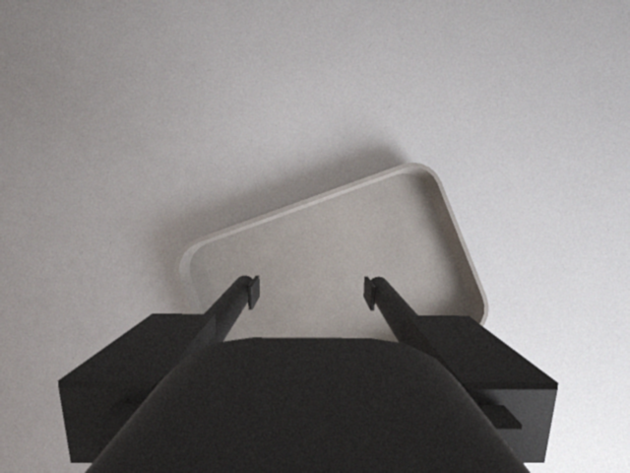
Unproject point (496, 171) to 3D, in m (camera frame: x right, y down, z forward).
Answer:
(0.206, -0.073, 0.278)

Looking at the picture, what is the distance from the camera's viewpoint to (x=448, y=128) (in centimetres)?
27.7

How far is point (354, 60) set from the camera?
0.905 ft

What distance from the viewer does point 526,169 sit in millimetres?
279

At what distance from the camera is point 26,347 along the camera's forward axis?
0.243 metres

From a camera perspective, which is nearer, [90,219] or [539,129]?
[90,219]

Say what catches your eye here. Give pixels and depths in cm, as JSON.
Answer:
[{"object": "tray", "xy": [336, 259], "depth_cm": 26.0}]

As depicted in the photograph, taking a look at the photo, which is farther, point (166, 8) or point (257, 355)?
point (166, 8)

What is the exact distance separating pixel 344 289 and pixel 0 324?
345mm

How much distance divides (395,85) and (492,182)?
0.511 ft

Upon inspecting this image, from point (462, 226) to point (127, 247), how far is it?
0.359 m

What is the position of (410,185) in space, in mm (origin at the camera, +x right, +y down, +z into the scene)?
(105, -56, 268)

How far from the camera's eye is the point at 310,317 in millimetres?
255

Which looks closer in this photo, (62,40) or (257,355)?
(257,355)

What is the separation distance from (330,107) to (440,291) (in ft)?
0.767

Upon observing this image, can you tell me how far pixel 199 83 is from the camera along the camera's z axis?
10.46 inches

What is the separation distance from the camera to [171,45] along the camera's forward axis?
26.6cm

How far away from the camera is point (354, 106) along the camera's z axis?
273 millimetres
